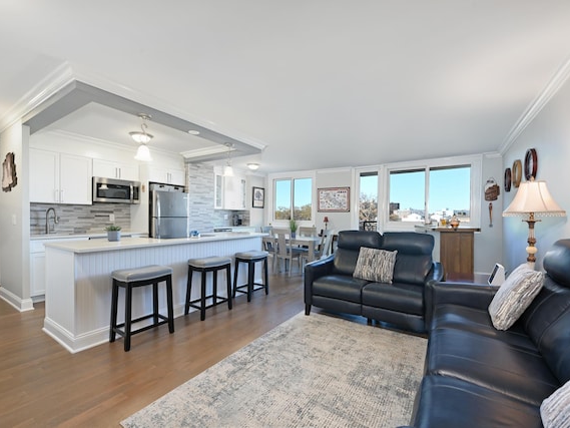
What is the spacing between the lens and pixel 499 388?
125 cm

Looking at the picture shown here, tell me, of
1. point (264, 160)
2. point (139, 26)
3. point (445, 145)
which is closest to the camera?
point (139, 26)

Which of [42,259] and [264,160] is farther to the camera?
[264,160]

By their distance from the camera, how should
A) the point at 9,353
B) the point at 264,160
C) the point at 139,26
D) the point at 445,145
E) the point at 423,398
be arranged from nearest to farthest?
the point at 423,398 → the point at 139,26 → the point at 9,353 → the point at 445,145 → the point at 264,160

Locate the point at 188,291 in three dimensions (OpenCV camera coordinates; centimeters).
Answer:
(-113, 91, 331)

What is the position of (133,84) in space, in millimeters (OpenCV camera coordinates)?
(-1386, -1185, 2575)

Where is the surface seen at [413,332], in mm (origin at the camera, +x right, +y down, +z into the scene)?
(1326, 1221, 2896)

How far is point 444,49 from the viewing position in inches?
79.8

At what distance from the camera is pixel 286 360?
2338mm

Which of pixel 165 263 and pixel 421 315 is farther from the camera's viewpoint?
pixel 165 263

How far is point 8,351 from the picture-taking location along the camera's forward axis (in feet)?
8.01

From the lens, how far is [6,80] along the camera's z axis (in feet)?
8.46

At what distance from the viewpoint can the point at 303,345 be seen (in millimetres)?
2605

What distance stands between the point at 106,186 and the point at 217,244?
7.84 ft

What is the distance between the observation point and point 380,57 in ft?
6.99

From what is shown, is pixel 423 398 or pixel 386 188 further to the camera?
pixel 386 188

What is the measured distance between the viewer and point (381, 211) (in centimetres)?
639

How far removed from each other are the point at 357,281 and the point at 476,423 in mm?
2294

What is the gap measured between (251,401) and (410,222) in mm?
5276

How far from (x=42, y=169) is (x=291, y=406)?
15.2 ft

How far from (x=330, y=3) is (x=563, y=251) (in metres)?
2.14

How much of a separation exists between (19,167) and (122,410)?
3333 millimetres

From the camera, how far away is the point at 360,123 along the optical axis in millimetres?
3640
